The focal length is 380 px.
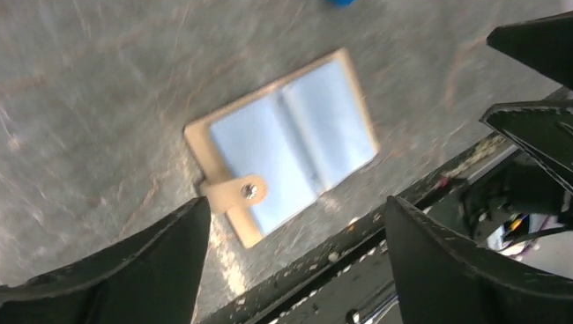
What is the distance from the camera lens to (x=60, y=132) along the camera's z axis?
0.764 feet

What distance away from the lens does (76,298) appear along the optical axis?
0.062m

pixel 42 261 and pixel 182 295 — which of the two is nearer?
pixel 182 295

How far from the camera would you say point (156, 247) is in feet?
0.315

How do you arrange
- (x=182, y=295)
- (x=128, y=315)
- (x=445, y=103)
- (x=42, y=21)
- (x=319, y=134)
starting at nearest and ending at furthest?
(x=128, y=315), (x=182, y=295), (x=42, y=21), (x=319, y=134), (x=445, y=103)

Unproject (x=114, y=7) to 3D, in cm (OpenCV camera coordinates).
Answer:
(-11.0, -9.9, 24.5)

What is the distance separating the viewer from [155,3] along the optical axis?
258 millimetres

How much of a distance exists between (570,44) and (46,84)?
0.339 meters

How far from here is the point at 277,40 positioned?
1.012 feet

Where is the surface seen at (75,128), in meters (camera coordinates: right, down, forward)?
(-0.129, -0.021, 0.237)

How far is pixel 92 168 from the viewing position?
242 millimetres

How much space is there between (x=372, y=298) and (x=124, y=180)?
0.834ft

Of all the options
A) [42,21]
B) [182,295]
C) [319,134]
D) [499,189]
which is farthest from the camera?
[499,189]

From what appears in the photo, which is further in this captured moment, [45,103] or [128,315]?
[45,103]

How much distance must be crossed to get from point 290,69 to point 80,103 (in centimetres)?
15.7

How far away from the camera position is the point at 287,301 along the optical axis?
32.7cm

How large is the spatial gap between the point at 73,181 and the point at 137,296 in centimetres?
18.2

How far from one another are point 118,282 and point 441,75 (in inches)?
16.44

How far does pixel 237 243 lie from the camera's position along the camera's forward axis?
0.972 feet

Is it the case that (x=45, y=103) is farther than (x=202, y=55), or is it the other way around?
(x=202, y=55)

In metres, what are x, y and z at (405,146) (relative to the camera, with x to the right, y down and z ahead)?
(0.124, -0.016, 0.392)

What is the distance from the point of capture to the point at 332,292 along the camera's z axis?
34.5 centimetres

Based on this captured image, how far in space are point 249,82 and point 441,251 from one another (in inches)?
9.13
